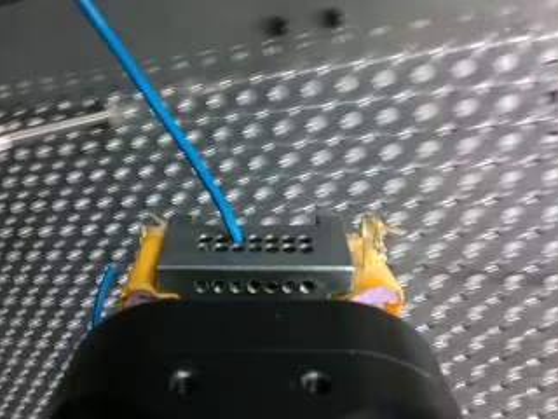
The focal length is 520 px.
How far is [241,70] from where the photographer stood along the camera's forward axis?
309 mm

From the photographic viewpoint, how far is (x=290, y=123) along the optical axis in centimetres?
31.2

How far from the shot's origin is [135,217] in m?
0.37

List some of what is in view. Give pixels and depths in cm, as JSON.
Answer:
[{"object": "grey connector", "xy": [251, 250], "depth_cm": 12.0}]

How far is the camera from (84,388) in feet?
0.23

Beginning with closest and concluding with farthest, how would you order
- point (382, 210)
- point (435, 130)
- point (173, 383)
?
point (173, 383) → point (435, 130) → point (382, 210)

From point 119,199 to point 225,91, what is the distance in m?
0.12

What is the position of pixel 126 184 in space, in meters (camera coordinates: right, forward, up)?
(-0.106, 0.359, 0.018)

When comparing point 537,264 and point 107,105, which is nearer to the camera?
point 537,264

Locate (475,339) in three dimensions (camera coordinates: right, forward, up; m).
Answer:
(0.118, 0.323, -0.079)

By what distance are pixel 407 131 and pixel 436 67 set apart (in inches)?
1.44

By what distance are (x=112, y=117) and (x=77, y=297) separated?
0.509 feet

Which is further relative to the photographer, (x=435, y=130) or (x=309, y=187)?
(x=309, y=187)

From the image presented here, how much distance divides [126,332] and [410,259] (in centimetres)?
25.9

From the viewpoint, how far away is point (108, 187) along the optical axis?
0.37 metres

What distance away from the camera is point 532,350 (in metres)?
0.32

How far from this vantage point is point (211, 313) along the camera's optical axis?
0.279 feet

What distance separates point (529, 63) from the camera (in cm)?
26.7
